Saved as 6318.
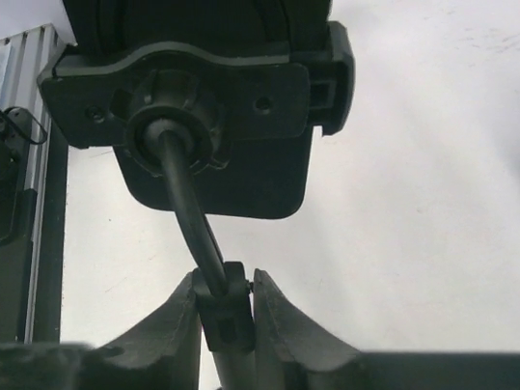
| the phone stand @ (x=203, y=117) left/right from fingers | Left: 0.7 centimetres |
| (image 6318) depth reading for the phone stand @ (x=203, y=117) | 10.2 centimetres |
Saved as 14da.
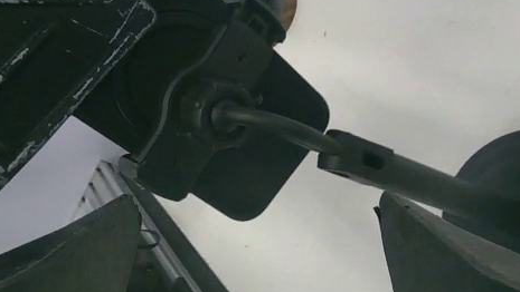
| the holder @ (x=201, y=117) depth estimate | 16.1 centimetres |
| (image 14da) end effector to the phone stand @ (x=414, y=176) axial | 3.7 centimetres |
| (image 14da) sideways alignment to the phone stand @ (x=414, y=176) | Right: 7.0 centimetres |
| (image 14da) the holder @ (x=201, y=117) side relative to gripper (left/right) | Left |
